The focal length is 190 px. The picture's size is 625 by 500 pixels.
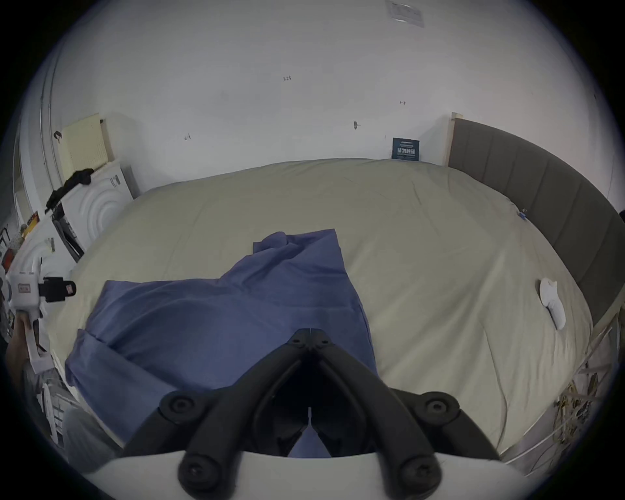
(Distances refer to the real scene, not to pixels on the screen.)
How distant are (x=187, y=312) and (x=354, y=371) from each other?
281 mm

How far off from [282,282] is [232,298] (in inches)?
3.26

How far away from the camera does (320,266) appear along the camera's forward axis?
0.979 ft

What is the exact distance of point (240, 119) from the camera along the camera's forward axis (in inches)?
31.12

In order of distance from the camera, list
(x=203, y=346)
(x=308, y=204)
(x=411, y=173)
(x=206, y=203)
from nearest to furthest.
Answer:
(x=203, y=346), (x=308, y=204), (x=206, y=203), (x=411, y=173)

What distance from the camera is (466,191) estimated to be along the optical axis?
527 millimetres

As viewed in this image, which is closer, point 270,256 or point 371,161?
point 270,256

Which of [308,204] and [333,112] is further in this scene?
[333,112]

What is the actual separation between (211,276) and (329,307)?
0.23m

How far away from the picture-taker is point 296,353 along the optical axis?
0.08 m

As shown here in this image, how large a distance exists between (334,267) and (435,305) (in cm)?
17.7

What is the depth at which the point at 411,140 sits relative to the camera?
2.793 feet

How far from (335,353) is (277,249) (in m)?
0.25

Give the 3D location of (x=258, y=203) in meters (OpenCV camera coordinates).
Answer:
(-0.160, -0.140, 0.525)

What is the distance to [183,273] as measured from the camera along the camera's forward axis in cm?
32.4

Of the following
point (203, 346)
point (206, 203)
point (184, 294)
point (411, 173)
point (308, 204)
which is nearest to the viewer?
point (203, 346)

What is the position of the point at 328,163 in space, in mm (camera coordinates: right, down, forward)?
(74, -407, 807)

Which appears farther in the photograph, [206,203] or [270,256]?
[206,203]

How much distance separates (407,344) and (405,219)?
307 mm

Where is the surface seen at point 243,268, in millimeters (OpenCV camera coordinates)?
(-112, 30, 288)

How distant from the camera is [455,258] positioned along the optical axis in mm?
303

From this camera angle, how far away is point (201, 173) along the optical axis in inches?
38.18

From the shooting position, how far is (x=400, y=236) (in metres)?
0.37
